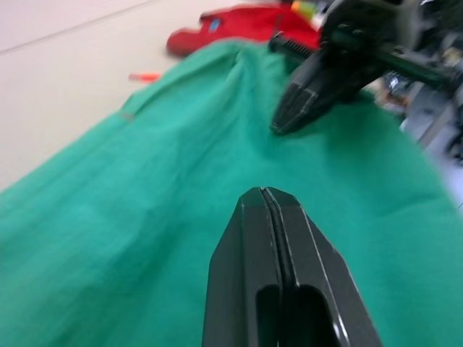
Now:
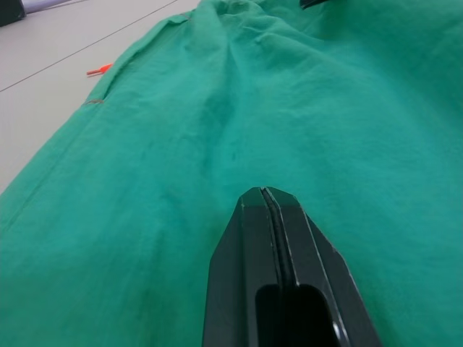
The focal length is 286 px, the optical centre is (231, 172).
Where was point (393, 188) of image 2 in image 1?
hidden
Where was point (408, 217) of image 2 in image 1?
hidden
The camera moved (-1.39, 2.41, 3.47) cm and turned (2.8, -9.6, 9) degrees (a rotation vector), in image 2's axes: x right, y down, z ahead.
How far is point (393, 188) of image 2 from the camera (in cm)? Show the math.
In image 1: hidden, so can't triangulate
Estimated depth ~ 9.0 cm
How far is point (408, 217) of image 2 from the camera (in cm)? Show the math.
In image 1: hidden, so can't triangulate
Estimated depth ~ 8.2 cm
